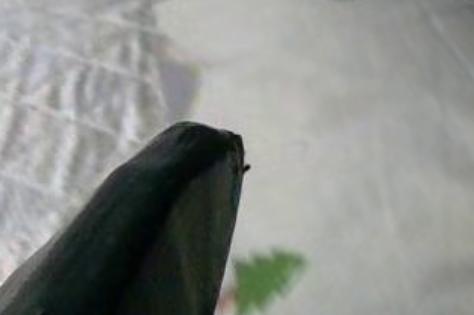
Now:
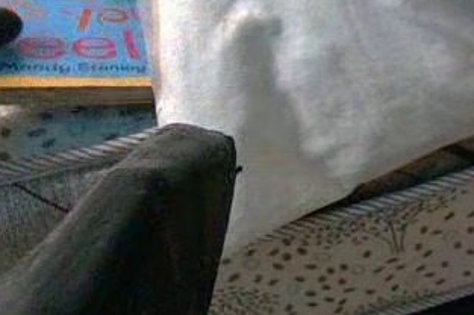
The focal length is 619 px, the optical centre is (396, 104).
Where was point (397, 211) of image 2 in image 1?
out of view
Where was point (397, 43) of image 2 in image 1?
out of view
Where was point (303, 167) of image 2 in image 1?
out of view
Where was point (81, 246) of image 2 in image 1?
on the gripper
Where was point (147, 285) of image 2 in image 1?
on the gripper
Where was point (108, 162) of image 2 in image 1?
out of view
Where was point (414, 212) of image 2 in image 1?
out of view
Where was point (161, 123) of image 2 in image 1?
out of view
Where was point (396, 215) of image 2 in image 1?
out of view
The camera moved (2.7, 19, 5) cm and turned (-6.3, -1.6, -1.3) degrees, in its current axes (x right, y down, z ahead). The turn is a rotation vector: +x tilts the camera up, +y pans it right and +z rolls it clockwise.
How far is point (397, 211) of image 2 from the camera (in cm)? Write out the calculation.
Match in image 1: out of view, so can't triangulate
Depth ≈ 37.0 cm
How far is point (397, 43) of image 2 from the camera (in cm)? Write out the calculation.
Match in image 1: out of view, so can't triangulate
Depth ≈ 28.0 cm
